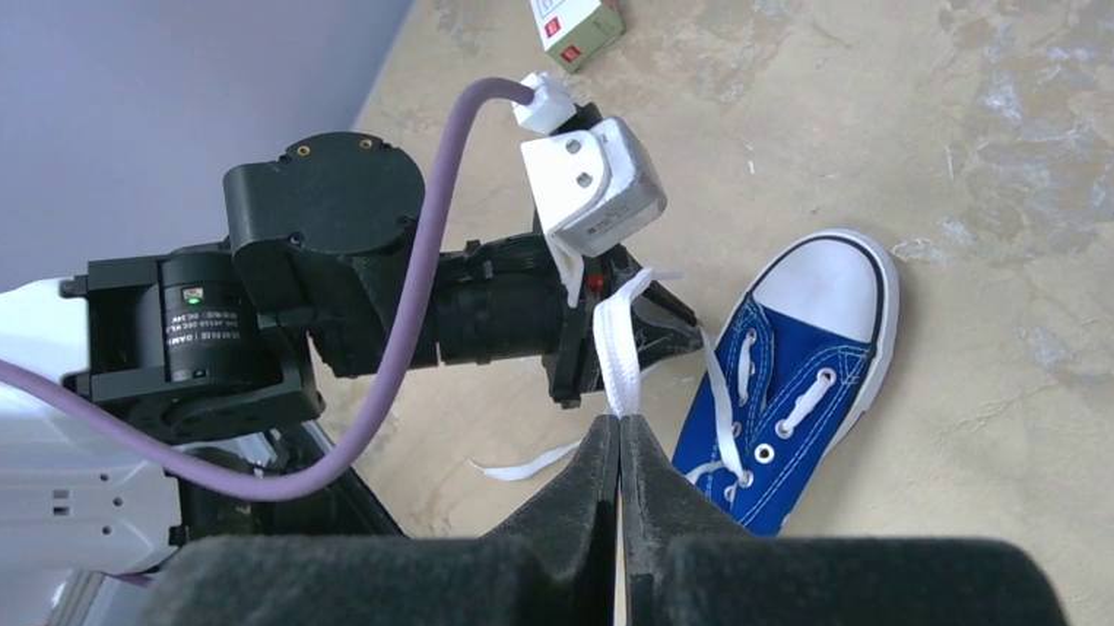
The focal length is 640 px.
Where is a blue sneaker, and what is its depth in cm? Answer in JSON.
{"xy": [797, 364], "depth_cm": 32.4}
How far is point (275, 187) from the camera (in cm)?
21.6
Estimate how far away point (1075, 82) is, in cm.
31.3
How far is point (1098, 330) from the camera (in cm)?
29.5
